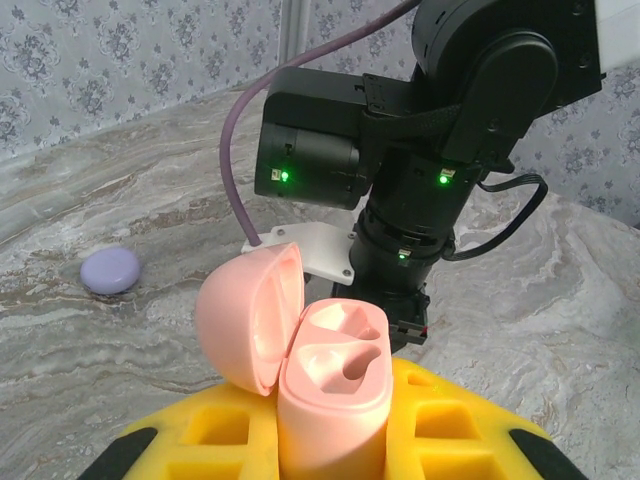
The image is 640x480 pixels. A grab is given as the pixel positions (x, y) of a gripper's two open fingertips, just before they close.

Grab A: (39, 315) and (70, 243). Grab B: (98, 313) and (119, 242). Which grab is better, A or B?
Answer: B

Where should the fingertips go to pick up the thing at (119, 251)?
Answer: [[70, 288], [151, 263]]

